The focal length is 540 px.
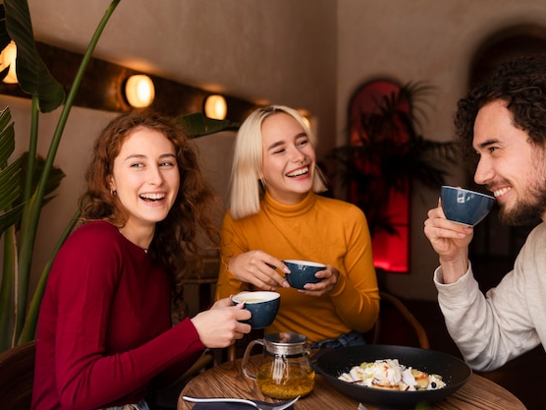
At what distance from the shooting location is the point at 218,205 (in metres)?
1.97

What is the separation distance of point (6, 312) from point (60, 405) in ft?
2.17

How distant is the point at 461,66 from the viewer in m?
5.75

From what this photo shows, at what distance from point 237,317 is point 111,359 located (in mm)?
316

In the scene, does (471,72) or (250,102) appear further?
(471,72)

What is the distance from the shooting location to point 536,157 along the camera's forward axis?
4.58 ft

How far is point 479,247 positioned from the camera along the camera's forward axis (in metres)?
7.53

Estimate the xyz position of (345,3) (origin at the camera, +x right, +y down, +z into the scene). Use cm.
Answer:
(85, -238, 634)

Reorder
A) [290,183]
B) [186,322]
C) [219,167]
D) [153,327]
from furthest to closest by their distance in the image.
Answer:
[219,167]
[290,183]
[153,327]
[186,322]

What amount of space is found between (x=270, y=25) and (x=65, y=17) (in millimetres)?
2472

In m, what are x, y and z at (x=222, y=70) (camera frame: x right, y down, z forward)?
(-0.37, -0.98, 3.89)

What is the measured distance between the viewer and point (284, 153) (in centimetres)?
209

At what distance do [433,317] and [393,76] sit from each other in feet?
8.79

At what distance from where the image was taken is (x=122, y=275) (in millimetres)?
1465

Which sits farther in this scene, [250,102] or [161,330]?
[250,102]

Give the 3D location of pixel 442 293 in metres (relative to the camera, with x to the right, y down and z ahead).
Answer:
(0.49, 0.25, 1.55)

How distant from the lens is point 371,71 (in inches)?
244

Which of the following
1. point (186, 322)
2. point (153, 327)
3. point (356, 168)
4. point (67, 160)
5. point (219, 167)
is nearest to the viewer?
point (186, 322)

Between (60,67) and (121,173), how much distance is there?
3.91 ft

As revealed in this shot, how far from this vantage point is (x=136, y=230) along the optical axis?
160 centimetres

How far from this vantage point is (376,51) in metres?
6.17

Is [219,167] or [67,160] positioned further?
[219,167]

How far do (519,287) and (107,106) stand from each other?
213cm
